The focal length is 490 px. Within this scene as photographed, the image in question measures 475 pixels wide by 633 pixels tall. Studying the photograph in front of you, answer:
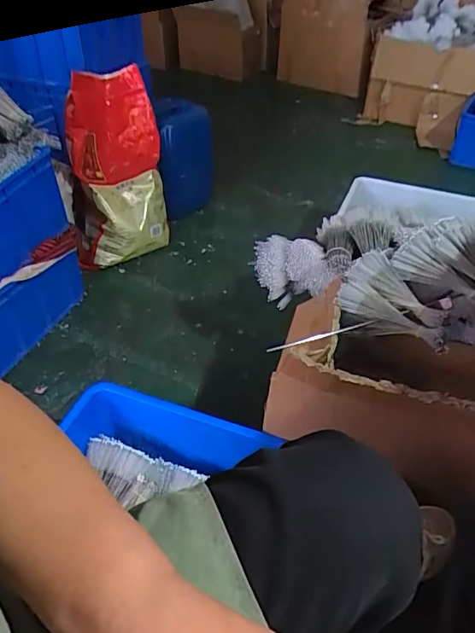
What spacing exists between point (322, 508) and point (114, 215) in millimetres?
1343

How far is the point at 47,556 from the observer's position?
252 millimetres

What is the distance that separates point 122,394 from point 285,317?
1.981 ft

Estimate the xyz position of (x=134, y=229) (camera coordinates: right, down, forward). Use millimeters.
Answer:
(-327, -278, 1548)

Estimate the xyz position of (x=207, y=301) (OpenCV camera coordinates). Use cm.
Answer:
(-10.0, -4.9, 160.1)

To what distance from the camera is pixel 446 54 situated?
2.45 m

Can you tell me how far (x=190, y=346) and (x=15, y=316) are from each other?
0.47 m

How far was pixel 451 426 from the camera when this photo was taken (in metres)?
0.75

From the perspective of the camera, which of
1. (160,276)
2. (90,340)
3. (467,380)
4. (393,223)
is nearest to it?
(467,380)

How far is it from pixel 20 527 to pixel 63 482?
32mm

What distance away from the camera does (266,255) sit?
1.15 m

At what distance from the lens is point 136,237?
157.2cm

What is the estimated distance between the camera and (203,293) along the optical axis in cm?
161.9

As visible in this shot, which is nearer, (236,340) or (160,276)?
(236,340)

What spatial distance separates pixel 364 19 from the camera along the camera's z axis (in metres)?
2.30

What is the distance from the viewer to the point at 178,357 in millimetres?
1391

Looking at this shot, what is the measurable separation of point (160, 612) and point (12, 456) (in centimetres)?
13.0

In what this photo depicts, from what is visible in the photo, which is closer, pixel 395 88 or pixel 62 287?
pixel 62 287

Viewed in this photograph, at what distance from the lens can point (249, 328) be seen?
146.5 centimetres

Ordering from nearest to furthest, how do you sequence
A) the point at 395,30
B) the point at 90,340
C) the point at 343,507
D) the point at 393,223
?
the point at 343,507 < the point at 393,223 < the point at 90,340 < the point at 395,30

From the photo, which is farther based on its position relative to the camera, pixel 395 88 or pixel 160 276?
pixel 395 88

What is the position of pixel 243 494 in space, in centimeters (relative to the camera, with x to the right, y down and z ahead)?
(0.4, 13.3, 36.4)

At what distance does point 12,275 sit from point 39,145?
315 mm
